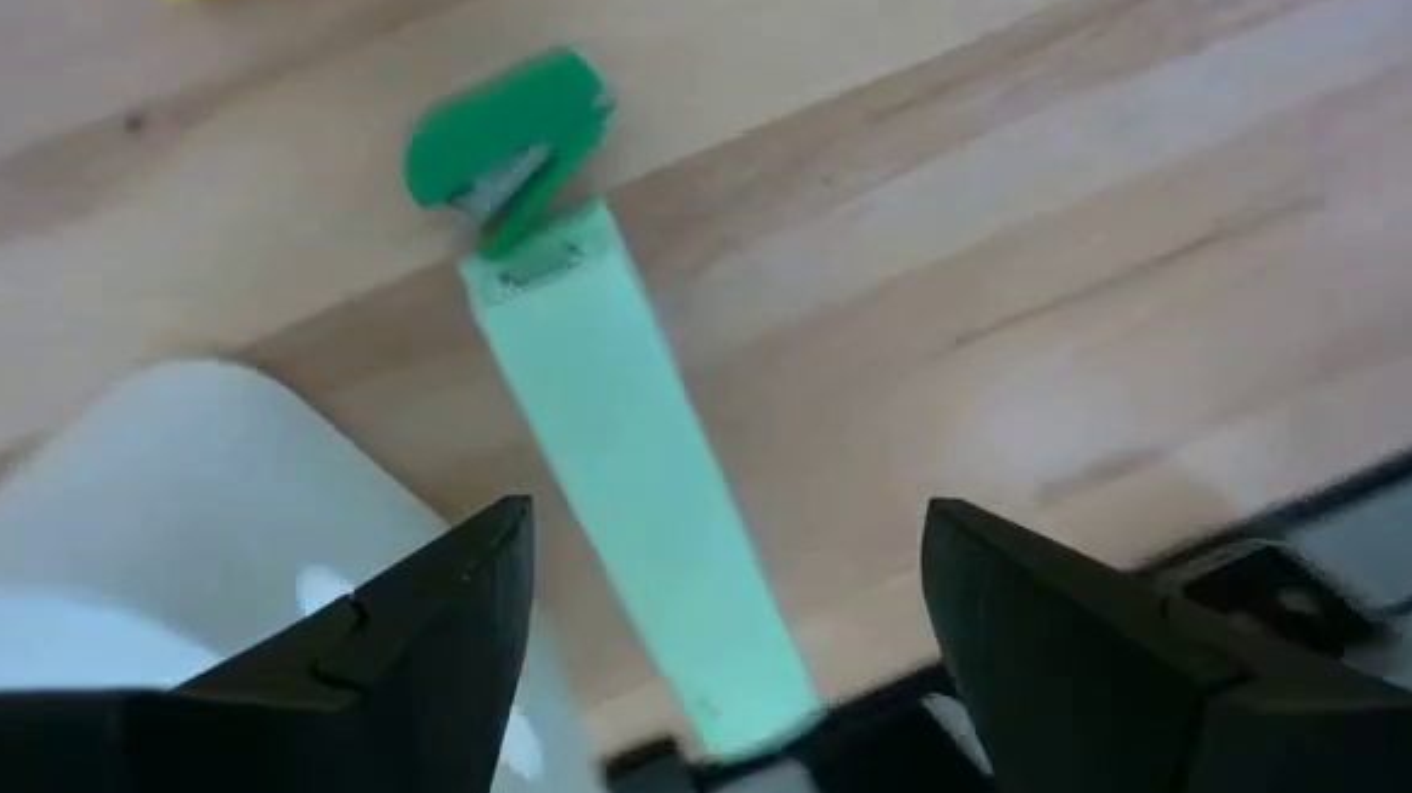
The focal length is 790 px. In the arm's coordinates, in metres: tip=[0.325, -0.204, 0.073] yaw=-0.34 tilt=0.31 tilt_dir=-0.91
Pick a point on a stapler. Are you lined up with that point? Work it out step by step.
Stapler: pixel (627, 486)
Where the gripper would land: (653, 391)
Offset right in the picture ≈ -0.007 m
Offset up in the picture ≈ -0.017 m
Picture right, in the arm's axes = (cos(yaw), sin(yaw)) = (cos(-0.34), sin(-0.34)) = (0.943, -0.333)
Picture up, in the arm's axes = (-sin(yaw), cos(yaw)) = (0.333, 0.943)
Move = offset right × picture right + offset up × picture up = -0.007 × (0.943, -0.333) + (-0.017) × (0.333, 0.943) = (-0.012, -0.014) m
Goal = tip + move = (0.325, -0.204) + (-0.012, -0.014) = (0.313, -0.218) m
Length of the move = √((-0.012)² + (-0.014)²) = 0.018 m
Lined up (within 0.02 m)? 0.018 < 0.02, so yes
